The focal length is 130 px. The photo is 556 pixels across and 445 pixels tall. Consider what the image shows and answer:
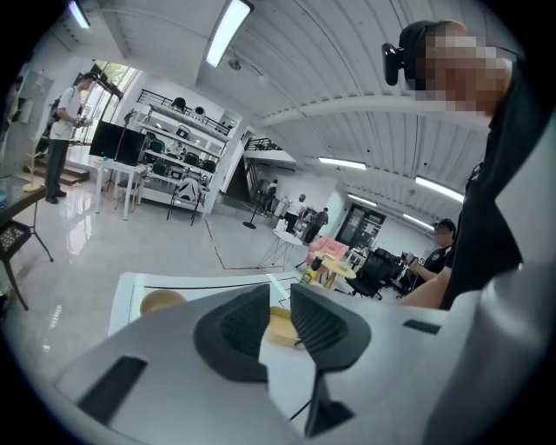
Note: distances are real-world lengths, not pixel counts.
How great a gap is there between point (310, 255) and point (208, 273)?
1.801 meters

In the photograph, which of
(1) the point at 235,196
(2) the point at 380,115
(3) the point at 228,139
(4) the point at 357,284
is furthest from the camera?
(1) the point at 235,196

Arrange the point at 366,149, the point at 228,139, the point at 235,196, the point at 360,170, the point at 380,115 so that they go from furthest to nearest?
the point at 235,196 > the point at 360,170 > the point at 228,139 > the point at 366,149 > the point at 380,115

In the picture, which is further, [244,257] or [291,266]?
[291,266]

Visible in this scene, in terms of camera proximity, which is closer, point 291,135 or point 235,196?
point 291,135

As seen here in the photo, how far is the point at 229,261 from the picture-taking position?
1892 millimetres

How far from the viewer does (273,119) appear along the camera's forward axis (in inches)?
103.34

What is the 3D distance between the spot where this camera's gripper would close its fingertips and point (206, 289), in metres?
0.396

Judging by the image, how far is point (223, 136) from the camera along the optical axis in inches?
102.20

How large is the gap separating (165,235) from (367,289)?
3.351 m

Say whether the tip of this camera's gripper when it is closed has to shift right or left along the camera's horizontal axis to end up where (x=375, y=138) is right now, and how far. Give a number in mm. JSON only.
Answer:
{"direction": "right", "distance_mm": 1764}

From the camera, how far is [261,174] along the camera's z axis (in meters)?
6.653

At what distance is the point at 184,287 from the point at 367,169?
13.033 ft

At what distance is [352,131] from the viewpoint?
203.5cm

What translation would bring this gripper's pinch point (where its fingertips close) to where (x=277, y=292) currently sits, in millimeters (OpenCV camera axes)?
(-11, 254, 409)

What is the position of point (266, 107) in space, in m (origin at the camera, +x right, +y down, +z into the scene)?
(-0.276, -2.597, 2.443)

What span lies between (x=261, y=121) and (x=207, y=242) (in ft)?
10.706

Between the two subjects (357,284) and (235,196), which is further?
(235,196)

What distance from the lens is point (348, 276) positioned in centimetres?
133.3

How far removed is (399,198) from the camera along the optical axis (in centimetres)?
328.0

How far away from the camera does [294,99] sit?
1.886 m

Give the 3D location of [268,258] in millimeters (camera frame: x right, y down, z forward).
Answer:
(-188, 754, 2538)

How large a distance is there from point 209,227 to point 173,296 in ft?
8.675

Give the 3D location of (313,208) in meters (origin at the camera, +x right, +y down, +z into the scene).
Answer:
(1.247, -0.448, 4.590)

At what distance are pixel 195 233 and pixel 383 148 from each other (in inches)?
152.72

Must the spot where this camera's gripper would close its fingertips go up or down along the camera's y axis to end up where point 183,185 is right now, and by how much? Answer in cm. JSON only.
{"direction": "up", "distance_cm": 67.4}

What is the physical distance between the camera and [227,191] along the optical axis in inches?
221.73
